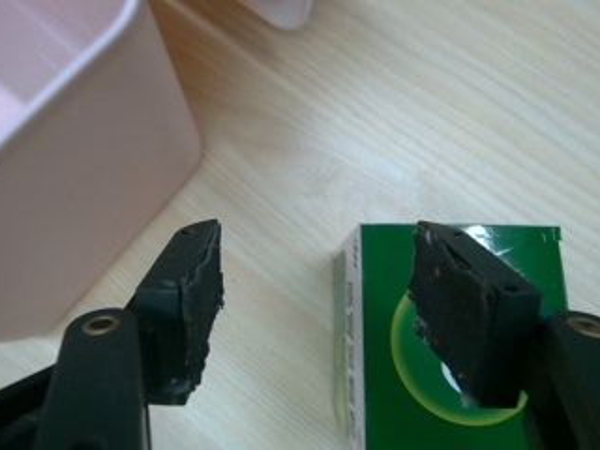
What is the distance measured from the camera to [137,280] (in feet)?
0.715

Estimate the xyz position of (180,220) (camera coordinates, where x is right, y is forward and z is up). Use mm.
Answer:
(-67, 226, 3)

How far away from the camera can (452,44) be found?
0.257 metres

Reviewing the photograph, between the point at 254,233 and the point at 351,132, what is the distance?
8.3 cm

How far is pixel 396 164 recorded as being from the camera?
23.8cm

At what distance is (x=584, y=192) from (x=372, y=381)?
0.605 ft

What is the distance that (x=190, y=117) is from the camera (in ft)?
0.642

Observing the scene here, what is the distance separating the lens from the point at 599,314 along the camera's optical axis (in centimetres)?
22.4

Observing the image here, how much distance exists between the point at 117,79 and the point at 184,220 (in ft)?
0.367

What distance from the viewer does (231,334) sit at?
8.45 inches

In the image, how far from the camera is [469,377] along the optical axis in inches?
3.06

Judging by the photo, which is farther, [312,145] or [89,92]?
[312,145]

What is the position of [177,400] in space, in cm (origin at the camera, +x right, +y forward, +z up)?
(-2.3, 7.5, -3.3)

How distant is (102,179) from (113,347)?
0.367 ft

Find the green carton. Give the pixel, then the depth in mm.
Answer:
(372, 282), 147 mm

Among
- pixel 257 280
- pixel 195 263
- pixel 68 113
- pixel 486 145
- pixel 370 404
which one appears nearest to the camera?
pixel 195 263

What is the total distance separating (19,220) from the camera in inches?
5.01

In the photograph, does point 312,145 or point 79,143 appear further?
point 312,145
